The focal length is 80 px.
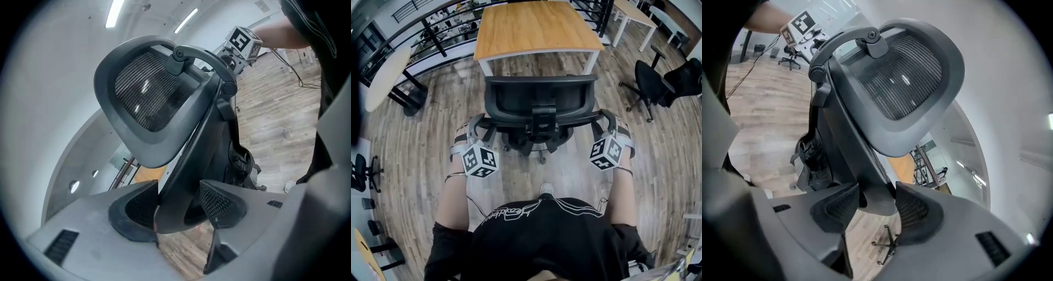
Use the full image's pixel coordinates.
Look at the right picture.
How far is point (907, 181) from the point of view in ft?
3.064

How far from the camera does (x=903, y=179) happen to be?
0.892 m
